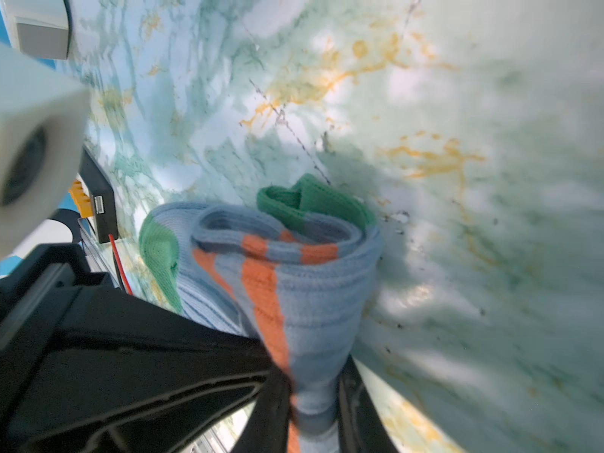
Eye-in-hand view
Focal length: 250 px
Question: Say whether pixel (x=307, y=27) sits closer to the lens than pixel (x=101, y=162) does. Yes or no?
Answer: Yes

Question: Does the camera see pixel (x=452, y=55) from a shorter distance than pixel (x=138, y=332)? Yes or no?
Answer: Yes

Question: Would you say pixel (x=220, y=60) sits under 8 cm away from the camera? Yes or no?
Answer: No

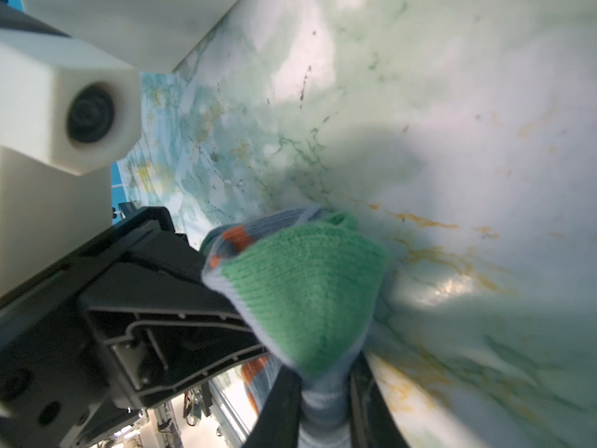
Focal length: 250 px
Question: Say whether pixel (x=331, y=404) sits closer to the lens than pixel (x=199, y=142) does. Yes or no?
Answer: Yes

Question: Does the camera see pixel (x=524, y=103) from a shorter distance than pixel (x=455, y=339)? Yes or no?
Answer: Yes

Question: Would you say pixel (x=336, y=185) sits under 16 cm away from the camera? Yes or no?
Answer: Yes

